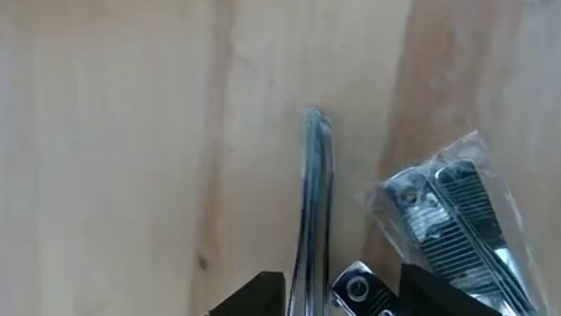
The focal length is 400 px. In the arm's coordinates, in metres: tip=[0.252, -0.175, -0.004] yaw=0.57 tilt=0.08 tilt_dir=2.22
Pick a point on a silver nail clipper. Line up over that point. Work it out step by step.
Silver nail clipper: at (312, 249)
Where the gripper would land: (340, 278)
Error right in the image ≈ -0.008 m
Error up in the image ≈ 0.008 m
Image right, in the arm's axes = (cos(yaw), sin(yaw)) = (cos(0.57), sin(0.57)) = (0.842, 0.540)
Image up, in the arm's axes = (-sin(yaw), cos(yaw)) = (-0.540, 0.842)
Move = error right · image right + error up · image up = -0.008 · (0.842, 0.540) + 0.008 · (-0.540, 0.842) = (-0.011, 0.002) m
Target = tip + move = (0.252, -0.175) + (-0.011, 0.002) = (0.241, -0.173) m
Distance to move = √((-0.011)² + 0.002²) = 0.011 m
Lined up to begin with (within 0.02 m)? 0.011 < 0.02, so yes
